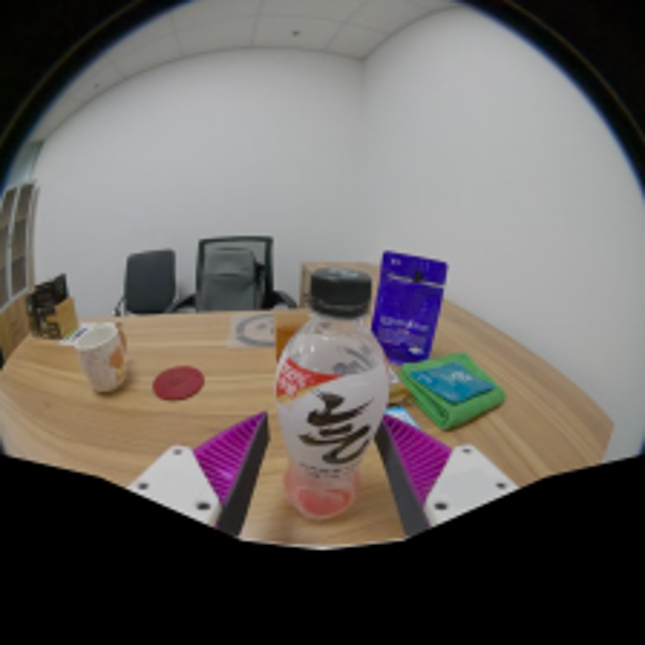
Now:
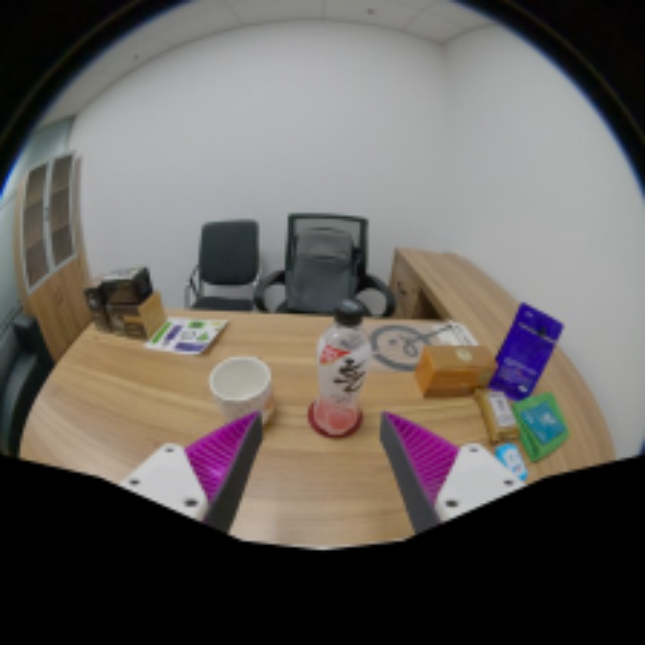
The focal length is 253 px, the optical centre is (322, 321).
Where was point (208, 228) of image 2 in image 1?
[132, 260]
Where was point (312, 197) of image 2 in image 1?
[225, 224]
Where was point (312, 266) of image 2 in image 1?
[217, 285]
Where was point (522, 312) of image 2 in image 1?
[388, 261]
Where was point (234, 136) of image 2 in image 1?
[158, 170]
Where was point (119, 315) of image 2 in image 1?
[44, 316]
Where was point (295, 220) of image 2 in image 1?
[205, 245]
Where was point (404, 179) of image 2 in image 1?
[313, 199]
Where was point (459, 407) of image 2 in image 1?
hidden
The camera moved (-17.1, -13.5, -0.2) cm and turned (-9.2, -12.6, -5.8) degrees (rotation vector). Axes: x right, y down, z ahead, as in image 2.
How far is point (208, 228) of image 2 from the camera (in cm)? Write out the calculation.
Same point in image 1: (132, 260)
Lens distortion: too large to triangulate
Depth by eye ~ 133.9 cm
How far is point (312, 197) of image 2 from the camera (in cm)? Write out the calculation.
Same point in image 1: (225, 224)
Lens distortion: too large to triangulate
Depth by eye ~ 145.2 cm
